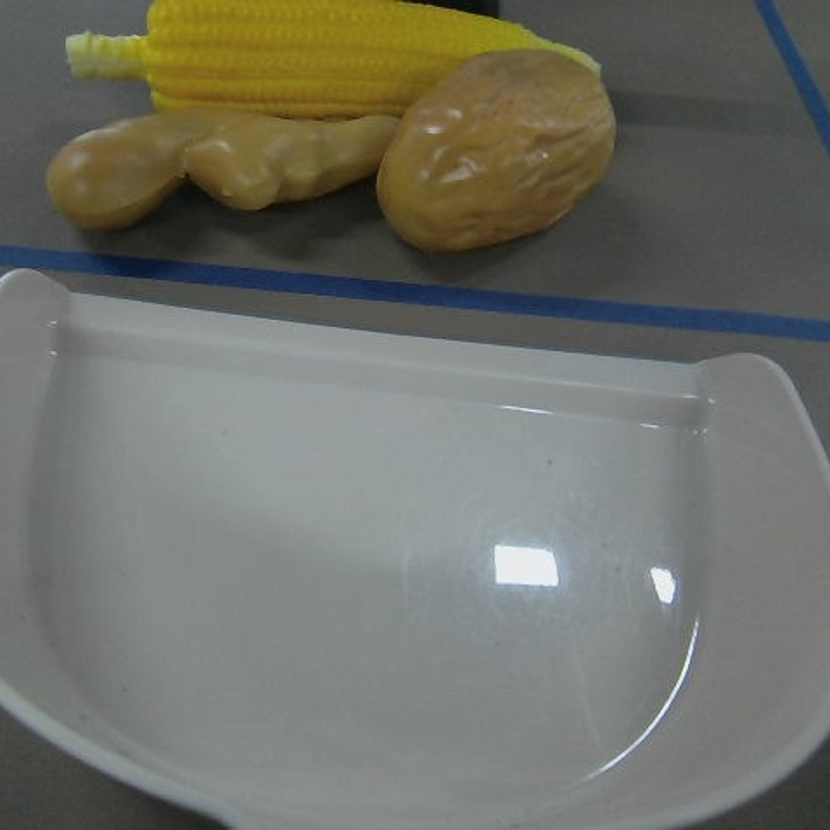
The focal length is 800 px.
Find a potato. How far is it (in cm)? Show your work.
Position in the image: (498, 151)
Edges: (397, 233), (593, 74)
Apparent size = sqrt((593 - 397)**2 + (233 - 74)**2) = 252 px
Physical size ~ 8.8 cm
Depth = focal length * physical size / apparent size = 800 * 8.8 / 252 = 27.9 cm
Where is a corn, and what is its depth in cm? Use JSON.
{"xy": [298, 59], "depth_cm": 30.4}
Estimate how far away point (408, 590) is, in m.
0.223
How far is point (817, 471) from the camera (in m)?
0.210
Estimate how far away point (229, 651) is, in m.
0.212
